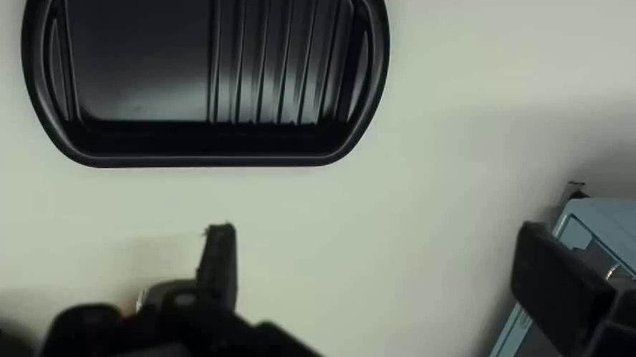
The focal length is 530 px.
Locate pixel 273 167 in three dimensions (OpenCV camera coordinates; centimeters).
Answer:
(-4.0, -0.9, 45.7)

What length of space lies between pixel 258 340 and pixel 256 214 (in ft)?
1.28

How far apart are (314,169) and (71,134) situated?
0.668ft

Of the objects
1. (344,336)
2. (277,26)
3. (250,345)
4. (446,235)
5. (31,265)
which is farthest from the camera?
(344,336)

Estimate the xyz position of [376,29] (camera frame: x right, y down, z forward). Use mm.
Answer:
(42, -109, 391)

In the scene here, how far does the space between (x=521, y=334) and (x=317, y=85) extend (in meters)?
0.38

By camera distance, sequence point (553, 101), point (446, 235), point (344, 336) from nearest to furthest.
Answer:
point (553, 101)
point (446, 235)
point (344, 336)

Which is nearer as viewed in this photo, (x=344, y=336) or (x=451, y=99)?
(x=451, y=99)

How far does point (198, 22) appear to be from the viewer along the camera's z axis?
0.37m

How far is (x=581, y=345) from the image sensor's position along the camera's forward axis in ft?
0.44

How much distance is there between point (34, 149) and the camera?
0.40m

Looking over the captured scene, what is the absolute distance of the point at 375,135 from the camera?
1.528 ft

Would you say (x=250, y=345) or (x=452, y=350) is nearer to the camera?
(x=250, y=345)

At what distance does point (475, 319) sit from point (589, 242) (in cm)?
18.0

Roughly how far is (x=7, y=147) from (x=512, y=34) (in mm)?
413

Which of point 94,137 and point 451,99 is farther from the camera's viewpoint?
point 451,99

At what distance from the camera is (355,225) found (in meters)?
0.52

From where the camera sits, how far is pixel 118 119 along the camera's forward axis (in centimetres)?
39.9

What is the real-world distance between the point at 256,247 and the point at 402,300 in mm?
188

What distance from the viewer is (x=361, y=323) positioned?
59.4cm

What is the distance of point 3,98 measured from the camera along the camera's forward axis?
37.0 cm

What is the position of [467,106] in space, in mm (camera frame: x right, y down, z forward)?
(129, -62, 472)

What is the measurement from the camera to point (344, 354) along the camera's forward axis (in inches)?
24.31
